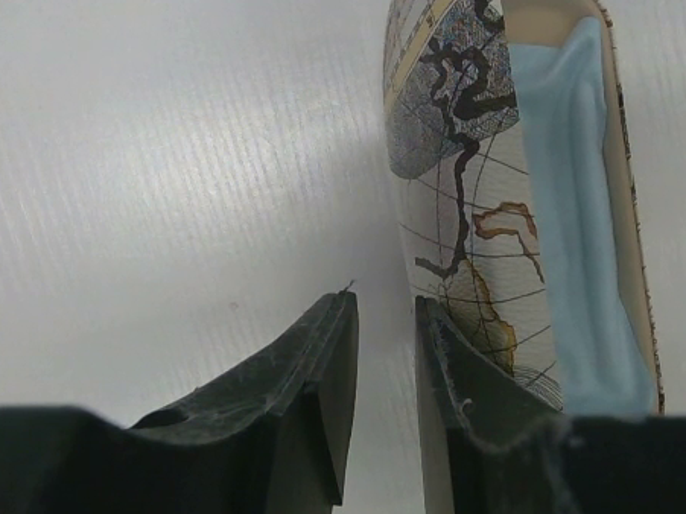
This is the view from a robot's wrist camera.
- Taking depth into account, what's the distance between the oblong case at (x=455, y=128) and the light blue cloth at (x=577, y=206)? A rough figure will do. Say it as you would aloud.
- Three inches.
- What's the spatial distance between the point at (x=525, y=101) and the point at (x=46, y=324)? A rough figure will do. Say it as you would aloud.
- Seven inches.
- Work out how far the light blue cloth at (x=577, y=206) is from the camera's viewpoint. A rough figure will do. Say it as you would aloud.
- Seven inches.
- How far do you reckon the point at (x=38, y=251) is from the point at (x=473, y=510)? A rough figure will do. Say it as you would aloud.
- Eight inches.
